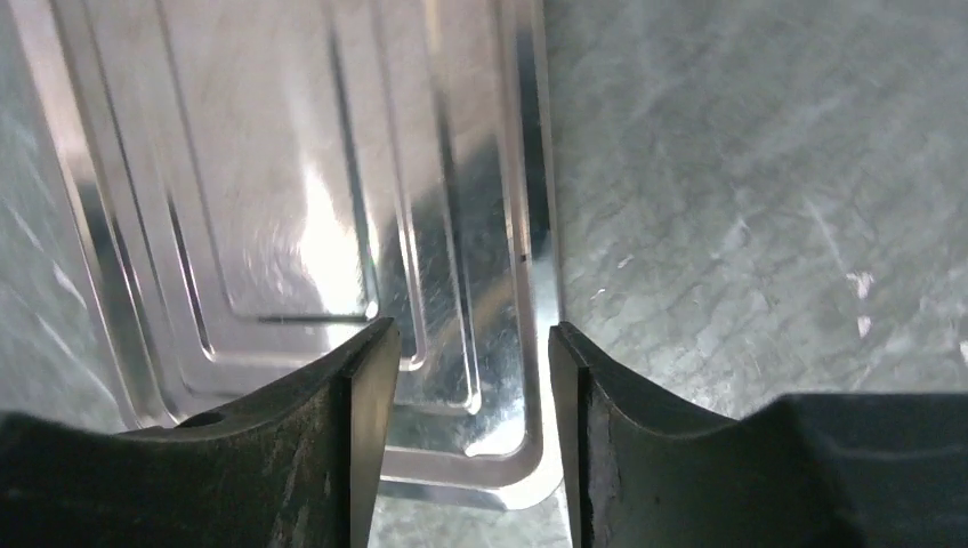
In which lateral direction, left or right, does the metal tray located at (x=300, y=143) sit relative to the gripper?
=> left
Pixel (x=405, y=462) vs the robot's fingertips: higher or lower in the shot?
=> lower
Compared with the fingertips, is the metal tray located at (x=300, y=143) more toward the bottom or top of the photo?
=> top
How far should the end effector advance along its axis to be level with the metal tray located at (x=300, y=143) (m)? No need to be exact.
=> 0.10
